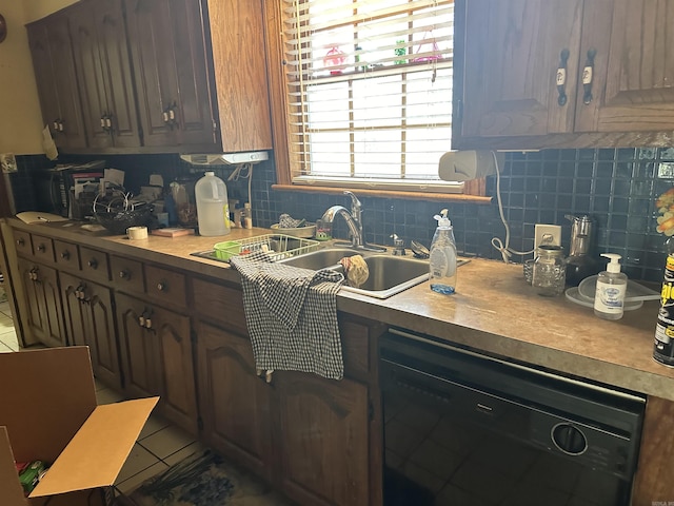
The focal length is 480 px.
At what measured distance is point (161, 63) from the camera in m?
2.25

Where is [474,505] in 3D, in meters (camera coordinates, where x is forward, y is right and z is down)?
(1.17, 0.33, 0.61)

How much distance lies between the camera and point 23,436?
139 cm

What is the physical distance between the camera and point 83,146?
300cm

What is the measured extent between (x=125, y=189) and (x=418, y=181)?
2.16 meters

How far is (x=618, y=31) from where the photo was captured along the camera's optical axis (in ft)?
3.39

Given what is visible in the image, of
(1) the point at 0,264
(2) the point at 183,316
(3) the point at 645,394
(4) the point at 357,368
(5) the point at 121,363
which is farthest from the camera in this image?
(1) the point at 0,264

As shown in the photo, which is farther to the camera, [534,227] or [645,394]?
[534,227]

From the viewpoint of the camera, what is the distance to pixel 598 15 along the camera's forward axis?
3.45ft

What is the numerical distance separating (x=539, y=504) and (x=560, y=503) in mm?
50

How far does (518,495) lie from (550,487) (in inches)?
3.4

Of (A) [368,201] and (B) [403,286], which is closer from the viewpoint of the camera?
(B) [403,286]

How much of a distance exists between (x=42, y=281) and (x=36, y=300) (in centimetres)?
23

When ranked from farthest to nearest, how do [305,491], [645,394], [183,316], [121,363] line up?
[121,363] → [183,316] → [305,491] → [645,394]

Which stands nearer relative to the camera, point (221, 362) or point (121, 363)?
point (221, 362)

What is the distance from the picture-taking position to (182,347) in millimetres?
1974

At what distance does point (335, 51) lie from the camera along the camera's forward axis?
6.70 feet

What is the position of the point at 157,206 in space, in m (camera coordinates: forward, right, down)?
(2.68, -1.00, -0.26)

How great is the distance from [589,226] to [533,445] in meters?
0.68

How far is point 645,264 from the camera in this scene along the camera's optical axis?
136 centimetres

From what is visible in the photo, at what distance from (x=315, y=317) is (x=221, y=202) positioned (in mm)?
1153

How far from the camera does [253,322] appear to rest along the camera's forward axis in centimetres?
155

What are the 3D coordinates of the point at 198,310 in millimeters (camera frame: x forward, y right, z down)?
(1858, -533, 221)
